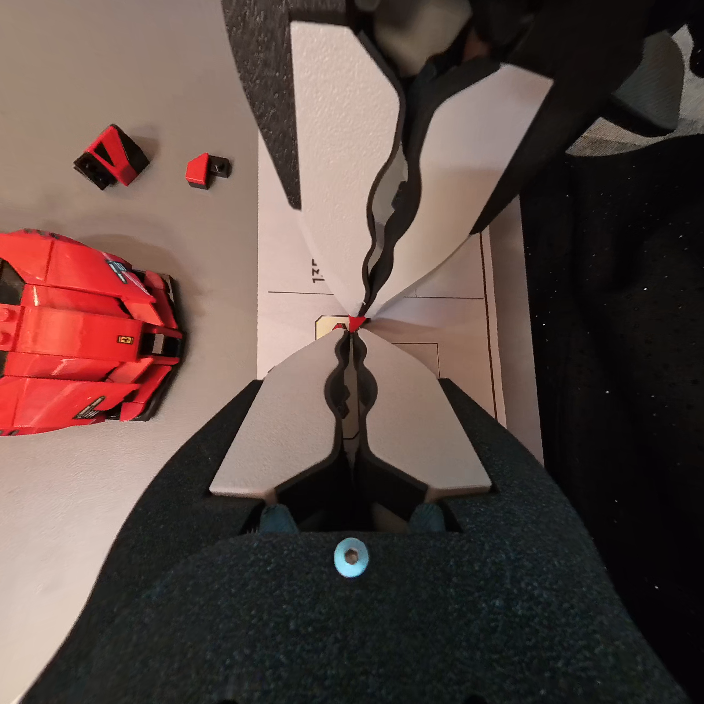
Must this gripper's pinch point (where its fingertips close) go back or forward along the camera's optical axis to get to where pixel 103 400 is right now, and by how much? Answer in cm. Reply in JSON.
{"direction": "back", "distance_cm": 3.8}

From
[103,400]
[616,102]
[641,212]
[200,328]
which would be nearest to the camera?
[103,400]

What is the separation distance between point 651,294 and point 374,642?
7.77 inches

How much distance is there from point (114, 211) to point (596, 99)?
179 mm

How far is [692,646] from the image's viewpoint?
145 mm

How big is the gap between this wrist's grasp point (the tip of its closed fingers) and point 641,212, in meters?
0.196

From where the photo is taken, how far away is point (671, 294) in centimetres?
14.7

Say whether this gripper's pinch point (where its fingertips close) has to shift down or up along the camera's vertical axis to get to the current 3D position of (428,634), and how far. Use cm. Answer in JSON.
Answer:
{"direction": "down", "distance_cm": 4.8}

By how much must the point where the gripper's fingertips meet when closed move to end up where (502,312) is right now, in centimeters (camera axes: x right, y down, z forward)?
(8.5, -1.4, 2.1)

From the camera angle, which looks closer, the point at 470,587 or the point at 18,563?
the point at 470,587

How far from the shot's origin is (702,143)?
0.659ft

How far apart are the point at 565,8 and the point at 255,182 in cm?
12.7

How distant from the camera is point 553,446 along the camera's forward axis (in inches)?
6.60

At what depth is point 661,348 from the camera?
0.143 m

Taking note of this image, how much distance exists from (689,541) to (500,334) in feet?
0.410

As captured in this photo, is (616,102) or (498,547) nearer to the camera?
(498,547)

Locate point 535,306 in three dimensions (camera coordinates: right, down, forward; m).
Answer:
(0.111, -0.028, 0.178)

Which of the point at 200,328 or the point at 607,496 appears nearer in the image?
the point at 200,328

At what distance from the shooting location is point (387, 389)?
0.092m

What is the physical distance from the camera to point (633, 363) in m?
0.150

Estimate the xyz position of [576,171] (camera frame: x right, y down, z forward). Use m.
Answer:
(0.153, -0.124, 0.202)

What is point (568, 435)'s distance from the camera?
167 millimetres

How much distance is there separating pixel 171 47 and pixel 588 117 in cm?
19.0

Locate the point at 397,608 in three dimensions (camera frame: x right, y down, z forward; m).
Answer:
(0.007, 0.038, 0.044)

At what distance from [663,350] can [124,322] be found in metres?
0.239

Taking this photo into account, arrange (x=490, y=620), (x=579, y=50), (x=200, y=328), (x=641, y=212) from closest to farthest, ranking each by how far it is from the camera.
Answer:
(x=490, y=620), (x=579, y=50), (x=200, y=328), (x=641, y=212)

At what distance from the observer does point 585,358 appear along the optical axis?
0.547ft
